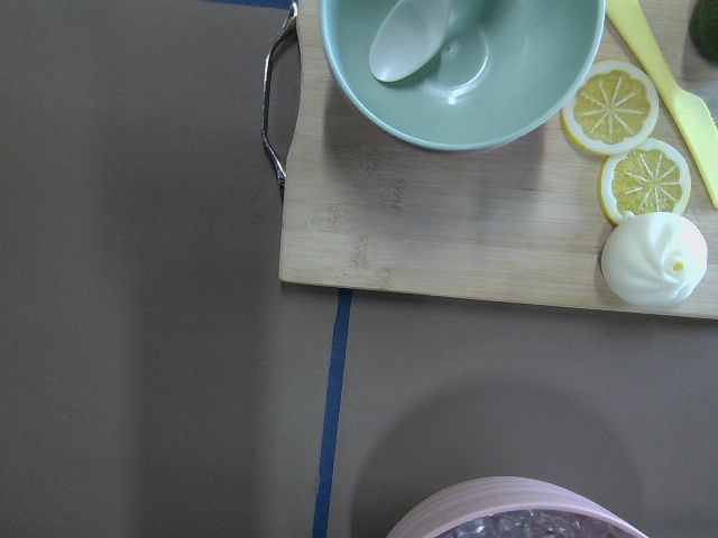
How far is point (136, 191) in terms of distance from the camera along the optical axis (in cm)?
33.6

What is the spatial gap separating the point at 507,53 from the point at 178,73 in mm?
202

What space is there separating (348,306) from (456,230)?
0.085m

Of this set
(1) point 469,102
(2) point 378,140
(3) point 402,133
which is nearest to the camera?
(3) point 402,133

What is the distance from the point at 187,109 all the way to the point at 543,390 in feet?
0.972

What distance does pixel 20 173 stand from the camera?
33.6 centimetres

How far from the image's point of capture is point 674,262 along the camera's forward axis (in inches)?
11.84

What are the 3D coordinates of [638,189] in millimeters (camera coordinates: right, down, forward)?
(176, -49, 327)

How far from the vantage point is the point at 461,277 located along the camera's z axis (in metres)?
0.333

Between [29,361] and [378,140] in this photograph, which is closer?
[378,140]

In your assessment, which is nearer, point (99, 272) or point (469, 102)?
point (469, 102)

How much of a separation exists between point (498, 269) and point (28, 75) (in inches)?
12.84

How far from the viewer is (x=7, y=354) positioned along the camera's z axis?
34.5cm

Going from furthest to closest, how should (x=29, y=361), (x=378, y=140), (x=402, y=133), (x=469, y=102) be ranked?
1. (x=29, y=361)
2. (x=378, y=140)
3. (x=469, y=102)
4. (x=402, y=133)

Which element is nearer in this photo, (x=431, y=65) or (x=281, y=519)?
(x=431, y=65)

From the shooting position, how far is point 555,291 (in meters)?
0.334

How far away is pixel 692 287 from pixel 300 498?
0.282 m

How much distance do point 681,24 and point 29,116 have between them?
1.370 feet

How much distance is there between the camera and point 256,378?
346mm

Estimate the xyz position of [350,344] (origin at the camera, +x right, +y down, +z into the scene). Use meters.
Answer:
(-0.007, 0.051, 0.343)

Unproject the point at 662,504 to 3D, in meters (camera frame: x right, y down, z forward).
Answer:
(0.205, 0.162, 0.351)

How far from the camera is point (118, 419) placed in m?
0.348

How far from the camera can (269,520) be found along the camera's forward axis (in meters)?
0.353
